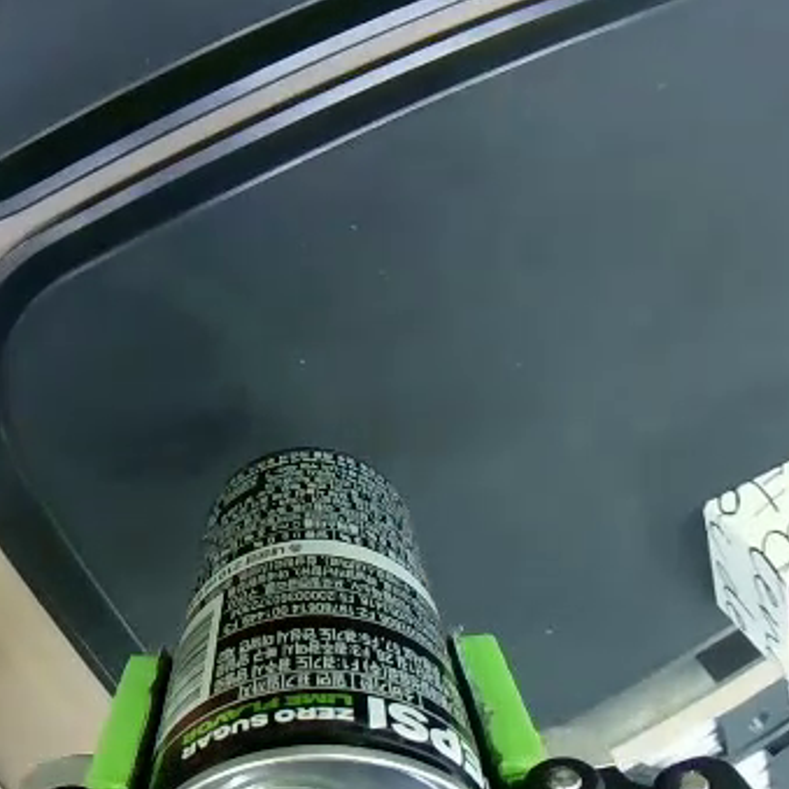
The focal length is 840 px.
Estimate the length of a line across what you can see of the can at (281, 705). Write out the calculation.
Real span ≈ 4.2 cm
Edges: (164, 710), (462, 698)
Span in the image = √((462 - 164)² + (710 - 698)²) = 298 px
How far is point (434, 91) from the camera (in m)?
0.213
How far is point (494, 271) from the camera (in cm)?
23.7
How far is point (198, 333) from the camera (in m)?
0.231
